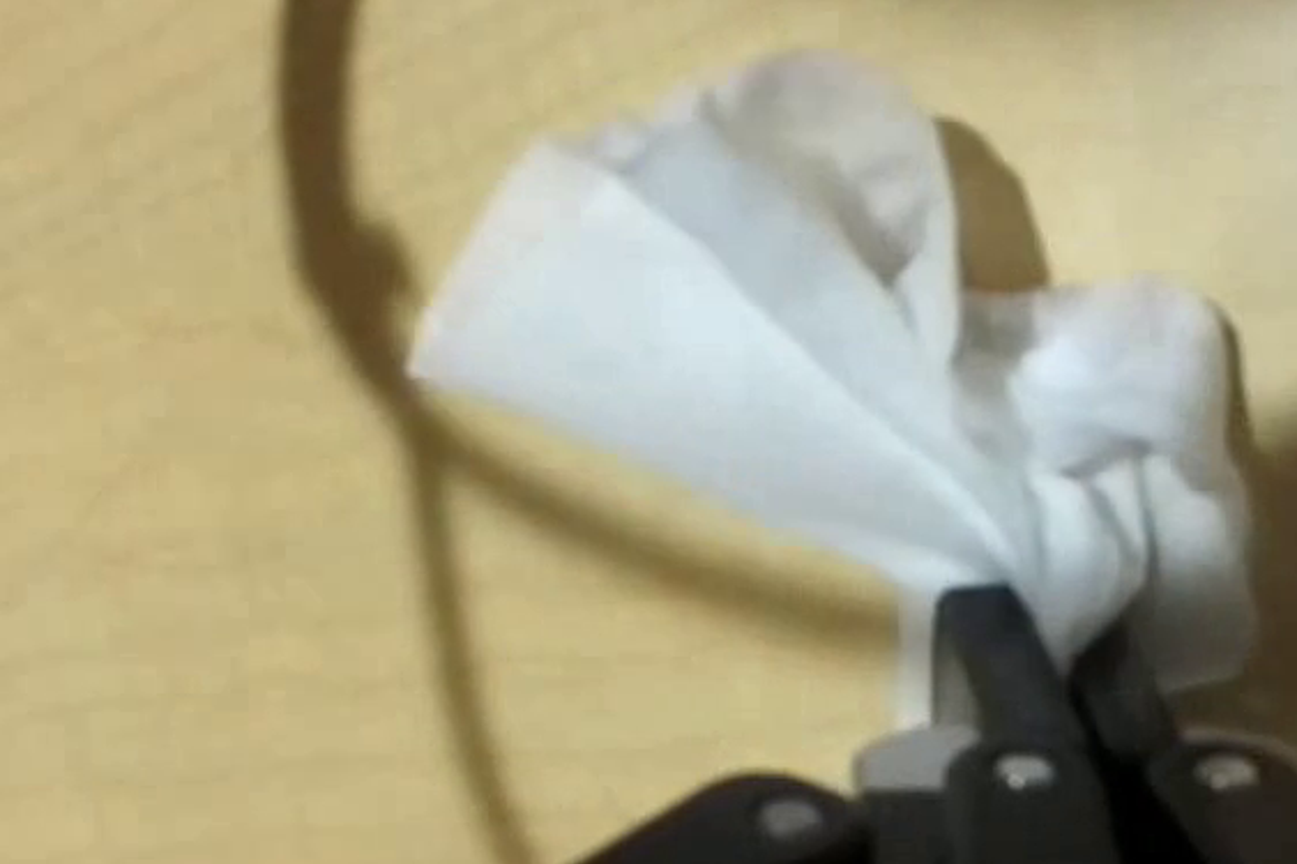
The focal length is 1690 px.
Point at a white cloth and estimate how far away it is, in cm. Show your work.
Pixel: (844, 374)
Edges: (519, 162), (1248, 548)
Size in the image = √((1248 − 519)² + (548 − 162)²) = 825 px
Real size ≈ 8.0 cm
Depth = focal length × real size / size in the image = 1690 × 8.0 / 825 = 16.4 cm
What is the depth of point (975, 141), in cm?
16.9
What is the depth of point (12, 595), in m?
0.249
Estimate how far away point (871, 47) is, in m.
0.171
